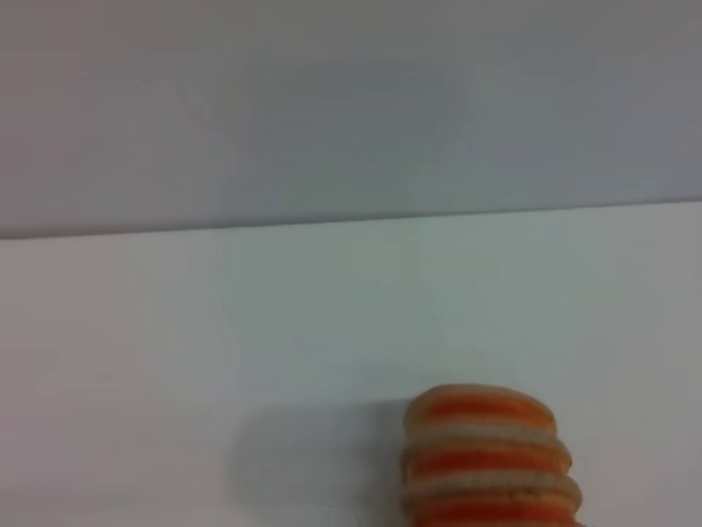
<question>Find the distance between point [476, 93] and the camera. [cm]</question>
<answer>28.1</answer>
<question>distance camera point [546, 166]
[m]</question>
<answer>0.323</answer>
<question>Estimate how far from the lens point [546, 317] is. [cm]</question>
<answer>30.8</answer>
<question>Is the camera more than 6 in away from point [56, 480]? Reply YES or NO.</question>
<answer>YES</answer>
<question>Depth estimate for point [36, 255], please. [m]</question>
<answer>0.325</answer>
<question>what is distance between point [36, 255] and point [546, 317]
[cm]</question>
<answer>24.4</answer>
